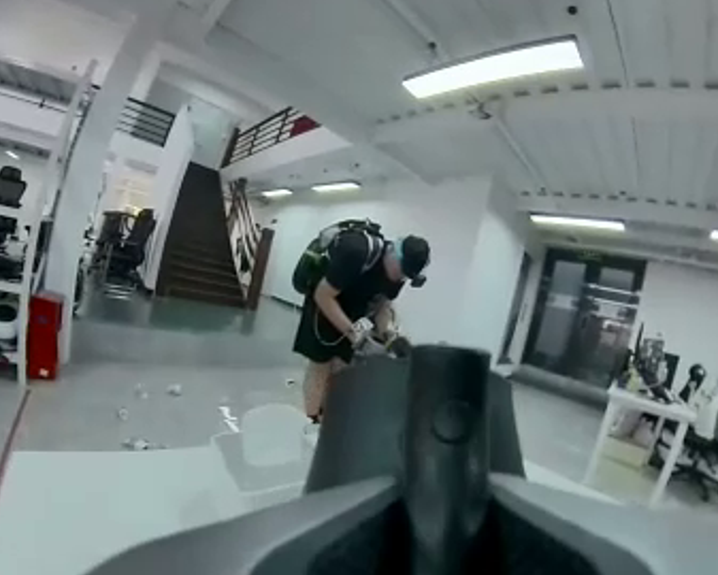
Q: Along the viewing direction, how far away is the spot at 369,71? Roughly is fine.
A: About 103 in.
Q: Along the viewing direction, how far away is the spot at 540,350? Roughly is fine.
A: About 192 in.
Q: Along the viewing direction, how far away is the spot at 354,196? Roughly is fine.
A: About 213 in.
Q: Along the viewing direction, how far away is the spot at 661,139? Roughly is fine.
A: About 71 in.
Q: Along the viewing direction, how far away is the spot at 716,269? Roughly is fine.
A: About 117 in.
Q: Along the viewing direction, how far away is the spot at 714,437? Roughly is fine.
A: About 58 in.
